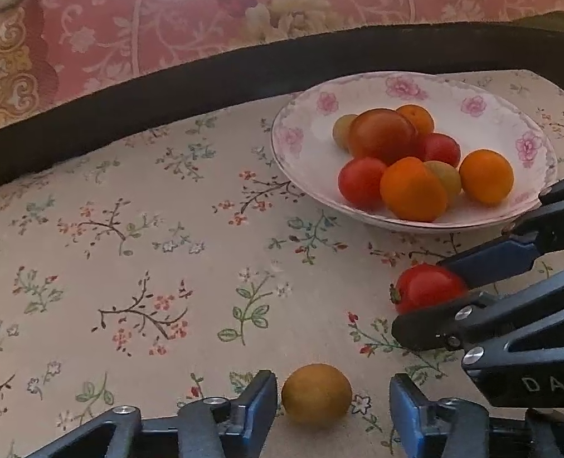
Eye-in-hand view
<question>What's the depth of pixel 175,82 in this frame?
1) 61.3 centimeters
2) 33.7 centimeters
3) 111.3 centimeters</question>
<answer>2)</answer>
<question>What's the depth to pixel 39,272?
1) 66.6 centimeters
2) 34.0 centimeters
3) 47.6 centimeters
4) 24.2 centimeters</question>
<answer>4)</answer>
<question>Estimate how far pixel 175,82 lies from pixel 482,181 in the physical scene.
1) 12.0 centimeters
2) 25.8 centimeters</question>
<answer>2)</answer>
<question>Not the pixel distance, the real one: how far is pixel 97,182 from pixel 322,135?
1) 24.8 centimeters
2) 17.7 centimeters</question>
<answer>2)</answer>
<question>Need the closer of pixel 280,253 and pixel 97,182 to the camera.
1) pixel 280,253
2) pixel 97,182</question>
<answer>1)</answer>
<question>Pixel 436,122 — depth?
1) 29.9 centimeters
2) 62.8 centimeters</question>
<answer>1)</answer>
<question>Pixel 322,135 is further than pixel 482,181 by how much?
1) 3.6 centimeters
2) 7.1 centimeters
3) 1.8 centimeters
4) 0.9 centimeters</question>
<answer>2)</answer>
